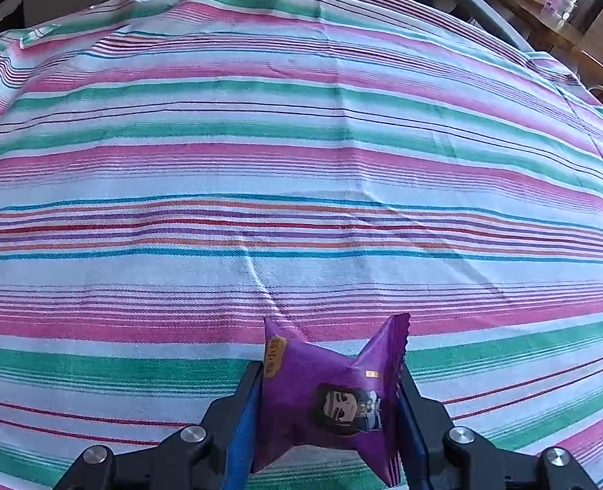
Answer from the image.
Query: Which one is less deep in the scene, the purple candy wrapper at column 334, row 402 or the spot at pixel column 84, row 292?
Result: purple candy wrapper at column 334, row 402
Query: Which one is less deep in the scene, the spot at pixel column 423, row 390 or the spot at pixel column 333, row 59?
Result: spot at pixel column 423, row 390
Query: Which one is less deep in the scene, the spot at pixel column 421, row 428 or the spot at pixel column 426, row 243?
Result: spot at pixel column 421, row 428
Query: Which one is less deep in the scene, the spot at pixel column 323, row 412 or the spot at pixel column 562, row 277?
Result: spot at pixel column 323, row 412
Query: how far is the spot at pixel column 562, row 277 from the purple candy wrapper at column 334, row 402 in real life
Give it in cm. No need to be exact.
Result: 18
